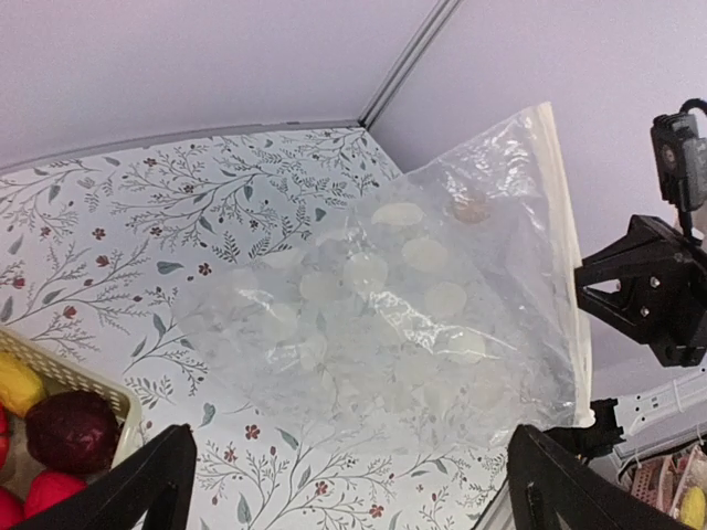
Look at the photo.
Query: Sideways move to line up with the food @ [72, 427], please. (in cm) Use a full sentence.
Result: The left-right offset of the food @ [72, 427] with respect to the end effector is 21.3 cm left.
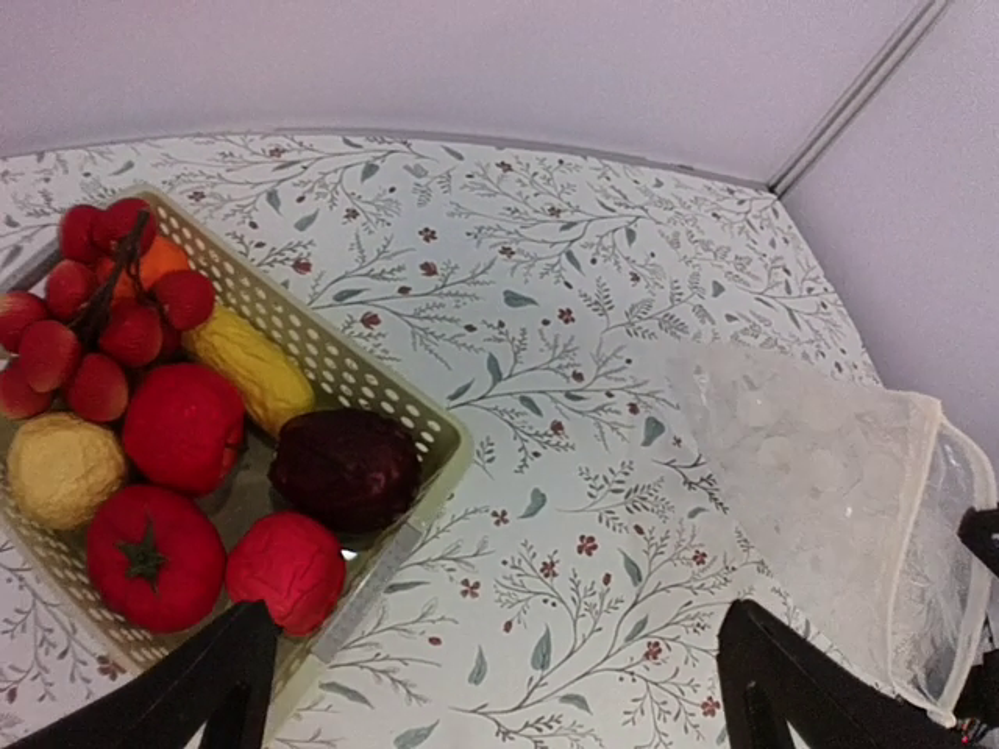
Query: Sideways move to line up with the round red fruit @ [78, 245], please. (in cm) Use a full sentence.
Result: The left-right offset of the round red fruit @ [78, 245] with respect to the end effector is 24.2 cm left.
